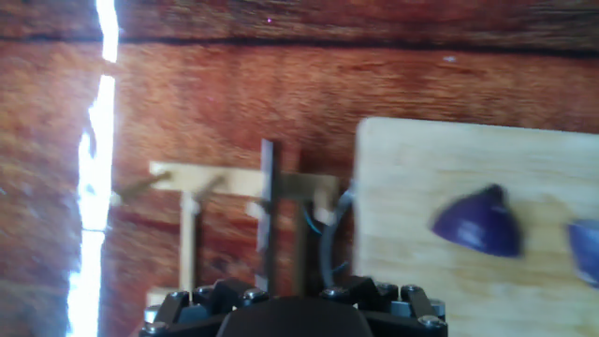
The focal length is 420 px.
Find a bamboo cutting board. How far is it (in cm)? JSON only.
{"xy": [427, 162], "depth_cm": 34.6}
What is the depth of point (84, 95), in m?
0.358
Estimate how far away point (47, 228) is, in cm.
37.0
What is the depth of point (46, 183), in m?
0.366
